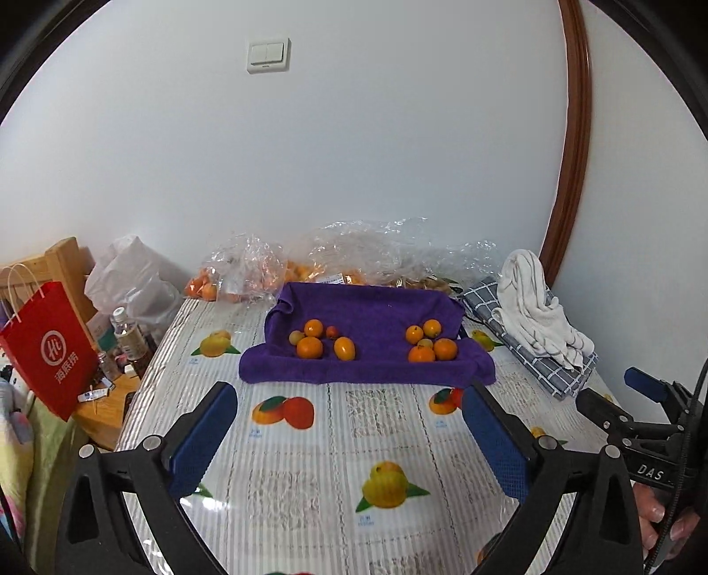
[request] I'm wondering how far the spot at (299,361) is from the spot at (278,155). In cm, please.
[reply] Looks like 42.6 cm.
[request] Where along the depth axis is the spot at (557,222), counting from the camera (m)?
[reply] The depth is 0.586 m.
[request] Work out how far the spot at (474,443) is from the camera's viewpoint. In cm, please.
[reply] Close to 30.9 cm.
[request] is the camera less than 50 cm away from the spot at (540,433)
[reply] Yes.
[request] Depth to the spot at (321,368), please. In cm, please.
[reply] Roughly 37.3 cm.
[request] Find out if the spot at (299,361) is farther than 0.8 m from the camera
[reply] No.
